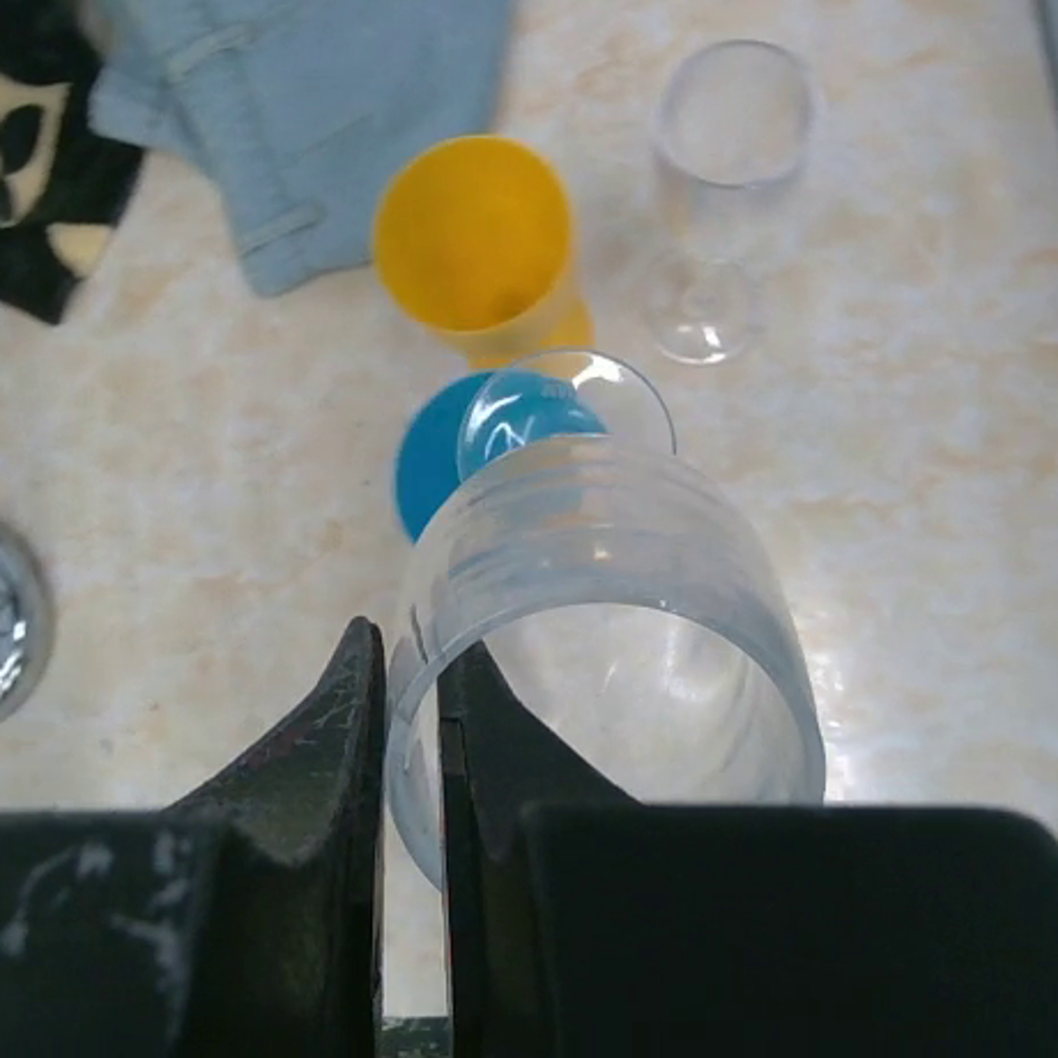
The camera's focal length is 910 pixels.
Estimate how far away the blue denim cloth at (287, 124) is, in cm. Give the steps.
True span ≈ 24.9 cm
Endpoints: (93, 124), (491, 124)
Span in the image = 491 - 93 = 398 px
Depth = focal length × true span / span in the image = 910 × 24.9 / 398 = 56.9 cm
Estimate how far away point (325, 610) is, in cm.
53.6
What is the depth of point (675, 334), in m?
0.51
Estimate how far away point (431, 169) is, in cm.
37.6
